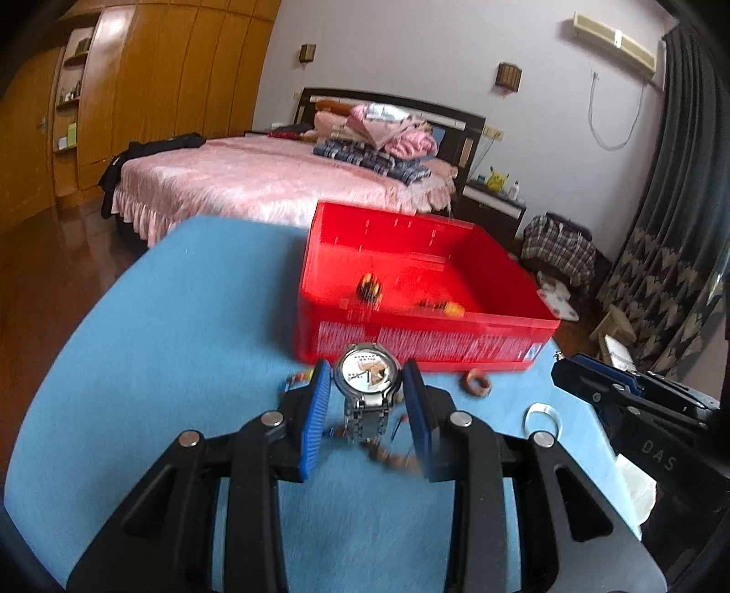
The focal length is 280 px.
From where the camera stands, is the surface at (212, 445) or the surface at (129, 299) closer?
surface at (212, 445)
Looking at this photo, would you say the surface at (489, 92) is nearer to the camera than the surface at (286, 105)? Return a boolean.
true
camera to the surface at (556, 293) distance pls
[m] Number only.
1.71
